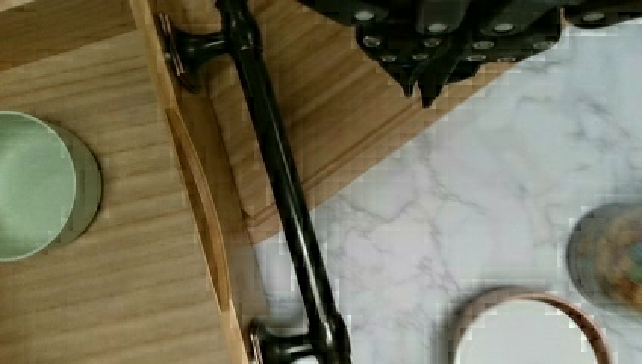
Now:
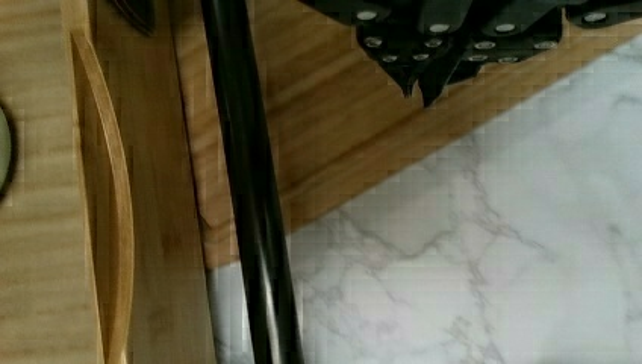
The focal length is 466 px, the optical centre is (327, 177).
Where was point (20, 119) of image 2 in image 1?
[101, 154]
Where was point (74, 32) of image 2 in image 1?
[168, 110]
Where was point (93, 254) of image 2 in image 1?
[202, 246]
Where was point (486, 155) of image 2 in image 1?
[435, 146]
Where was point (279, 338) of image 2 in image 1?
[316, 283]
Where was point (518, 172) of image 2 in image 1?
[457, 156]
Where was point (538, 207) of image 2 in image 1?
[471, 178]
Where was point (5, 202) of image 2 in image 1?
[101, 215]
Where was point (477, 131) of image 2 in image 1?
[427, 130]
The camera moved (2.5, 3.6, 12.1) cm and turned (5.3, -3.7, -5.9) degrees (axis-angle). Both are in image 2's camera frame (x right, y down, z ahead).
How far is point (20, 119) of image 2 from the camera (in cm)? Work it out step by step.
In image 1: (101, 154)
Lens distortion: small
With the camera's turn undone = (101, 154) rotated by (-5.3, 3.7, 5.9) degrees = (139, 176)
Disparity in x = 139 - 20 = 119 px
Pixels from centre = 139 - 327 = -188 px
Depth = (focal length × move right - pixels from centre × move ahead) / disparity = (466 × 2.5 - (-188) × 12.1) / 119 = (1165 - (-2274.8)) / 119 = 3439.8 / 119 = 28.9 cm
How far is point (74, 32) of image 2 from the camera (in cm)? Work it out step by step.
In image 1: (168, 110)
Lens distortion: small
With the camera's turn undone = (168, 110) rotated by (-5.3, 3.7, 5.9) degrees = (208, 140)
Disparity in x = 208 - 74 = 134 px
Pixels from centre = 208 - 327 = -119 px
Depth = (focal length × move right - pixels from centre × move ahead) / disparity = (466 × 2.5 - (-119) × 12.1) / 134 = (1165 - (-1439.9)) / 134 = 2604.9 / 134 = 19.4 cm
